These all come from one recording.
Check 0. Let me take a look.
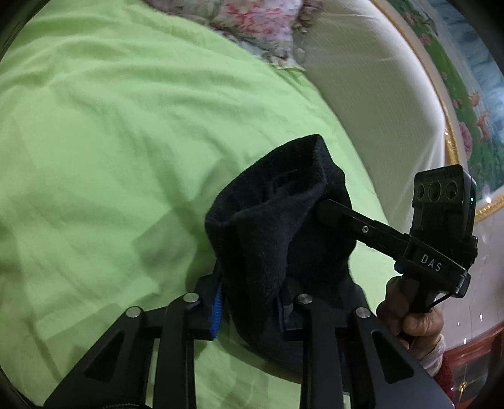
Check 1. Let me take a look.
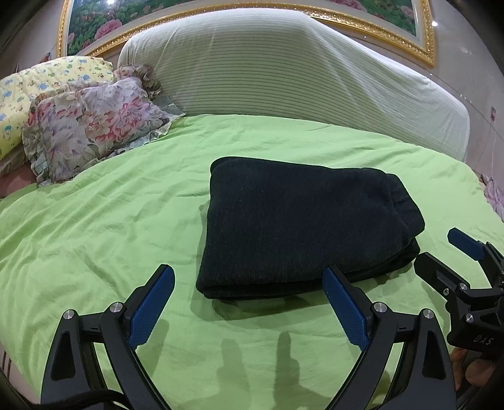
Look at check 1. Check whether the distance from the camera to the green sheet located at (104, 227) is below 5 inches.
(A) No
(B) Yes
A

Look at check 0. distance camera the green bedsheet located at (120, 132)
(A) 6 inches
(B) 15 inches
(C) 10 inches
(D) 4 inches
D

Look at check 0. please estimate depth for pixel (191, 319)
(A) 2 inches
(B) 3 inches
B

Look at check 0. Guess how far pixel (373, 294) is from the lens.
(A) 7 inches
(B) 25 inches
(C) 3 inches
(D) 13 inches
D

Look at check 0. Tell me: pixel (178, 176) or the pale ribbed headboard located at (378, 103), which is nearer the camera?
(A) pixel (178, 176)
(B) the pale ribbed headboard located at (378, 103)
A

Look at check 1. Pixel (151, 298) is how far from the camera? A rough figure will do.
3 inches.

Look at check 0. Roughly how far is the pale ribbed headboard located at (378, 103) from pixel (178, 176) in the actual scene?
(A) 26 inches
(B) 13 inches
A

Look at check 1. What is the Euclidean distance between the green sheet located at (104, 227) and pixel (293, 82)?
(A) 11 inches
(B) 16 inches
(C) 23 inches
C

